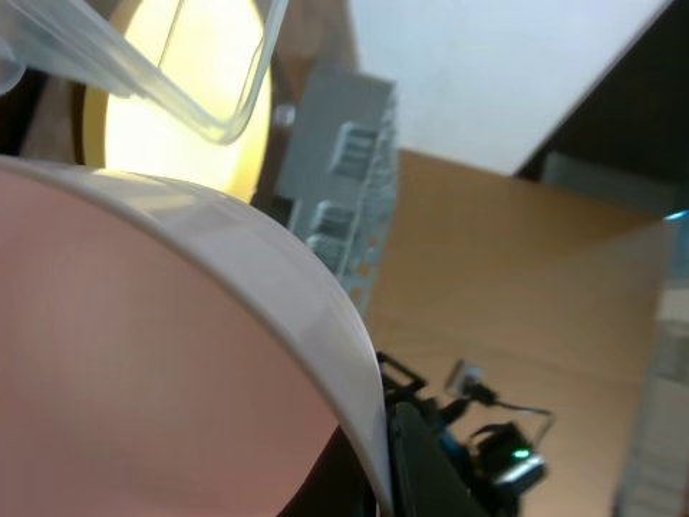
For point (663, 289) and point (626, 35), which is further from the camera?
point (663, 289)

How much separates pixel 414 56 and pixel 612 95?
1.468 ft

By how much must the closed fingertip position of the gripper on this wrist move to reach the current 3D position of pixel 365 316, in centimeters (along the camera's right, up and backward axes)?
(4.6, -10.5, -102.2)

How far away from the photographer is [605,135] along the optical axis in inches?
38.40

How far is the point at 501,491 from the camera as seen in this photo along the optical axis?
0.511 metres

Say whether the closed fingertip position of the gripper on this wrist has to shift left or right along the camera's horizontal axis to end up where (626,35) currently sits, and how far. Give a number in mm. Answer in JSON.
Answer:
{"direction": "right", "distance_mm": 335}

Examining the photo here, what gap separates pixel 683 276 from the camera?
2065 mm

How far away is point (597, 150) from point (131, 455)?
1.127 metres

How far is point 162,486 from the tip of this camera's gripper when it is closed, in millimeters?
83

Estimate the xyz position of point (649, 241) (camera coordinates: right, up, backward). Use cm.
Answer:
(71.2, 3.9, -103.5)

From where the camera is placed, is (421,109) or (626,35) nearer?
(626,35)

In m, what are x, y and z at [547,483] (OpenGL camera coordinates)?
(0.472, -0.522, -1.044)

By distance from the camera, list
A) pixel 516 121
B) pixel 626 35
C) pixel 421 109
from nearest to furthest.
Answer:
pixel 626 35 → pixel 516 121 → pixel 421 109

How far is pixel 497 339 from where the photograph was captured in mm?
1076

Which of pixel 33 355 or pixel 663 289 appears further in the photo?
pixel 663 289

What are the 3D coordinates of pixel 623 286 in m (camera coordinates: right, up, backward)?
(0.651, -0.065, -1.038)

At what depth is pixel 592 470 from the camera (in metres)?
1.028

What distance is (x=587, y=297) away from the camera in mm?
1049

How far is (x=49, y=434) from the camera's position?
134 millimetres

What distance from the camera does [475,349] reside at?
108.5cm

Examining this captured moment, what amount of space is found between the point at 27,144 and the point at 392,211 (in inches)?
37.19

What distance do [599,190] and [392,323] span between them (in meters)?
0.587

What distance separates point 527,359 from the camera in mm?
1066

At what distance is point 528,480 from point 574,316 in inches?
25.38

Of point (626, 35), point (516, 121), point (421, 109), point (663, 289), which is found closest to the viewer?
point (626, 35)

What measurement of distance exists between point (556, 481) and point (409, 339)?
471 mm

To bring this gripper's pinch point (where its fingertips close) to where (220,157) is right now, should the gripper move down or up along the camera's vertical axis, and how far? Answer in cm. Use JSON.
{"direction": "up", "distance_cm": 11.1}
